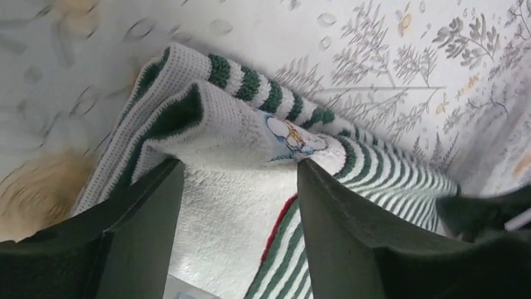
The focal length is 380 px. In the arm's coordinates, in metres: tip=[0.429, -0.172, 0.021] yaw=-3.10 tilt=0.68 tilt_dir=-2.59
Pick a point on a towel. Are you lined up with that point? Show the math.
Towel: at (211, 115)
Going straight down, the gripper lands at: (238, 164)
Gap right in the image ≈ -0.013 m
Gap up in the image ≈ 0.030 m
Image right, in the arm's axes = (cos(yaw), sin(yaw)) = (cos(-3.10), sin(-3.10)) = (-0.999, -0.042)
Image up, in the arm's axes = (-sin(yaw), cos(yaw)) = (0.042, -0.999)
Move = gap right × image right + gap up × image up = -0.013 × (-0.999, -0.042) + 0.030 × (0.042, -0.999) = (0.014, -0.029) m
Target = tip + move = (0.429, -0.172) + (0.014, -0.029) = (0.443, -0.201) m
Length of the move = √(0.014² + (-0.029)²) = 0.032 m
Lined up (within 0.02 m)? 0.032 ≥ 0.02, so no
